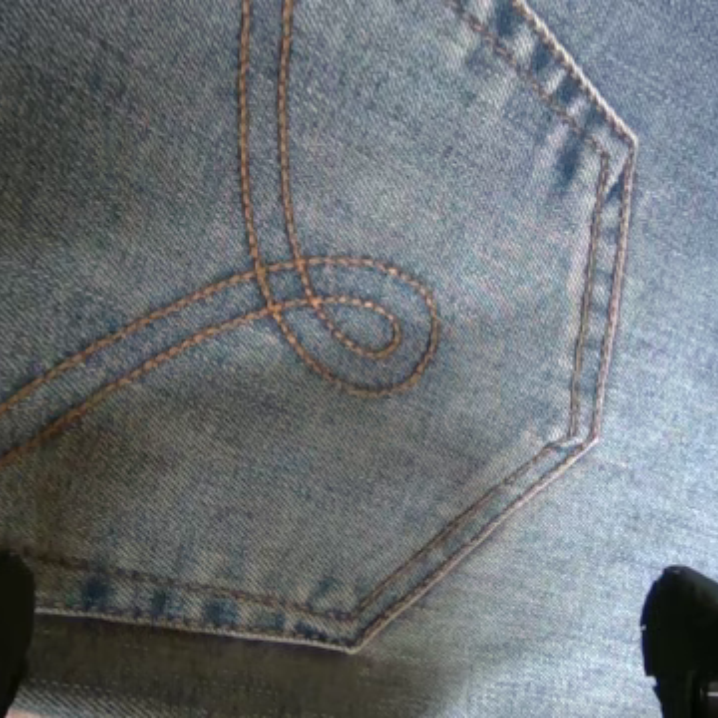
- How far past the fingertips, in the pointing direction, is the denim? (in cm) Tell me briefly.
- Around 2.4 cm forward.
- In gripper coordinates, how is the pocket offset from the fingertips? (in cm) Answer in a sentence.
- Head 0.9 cm to the left, 2.6 cm up and 3.8 cm forward.
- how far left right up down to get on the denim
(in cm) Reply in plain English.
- 4.2 cm to the left and 2.1 cm up to line up with the denim.
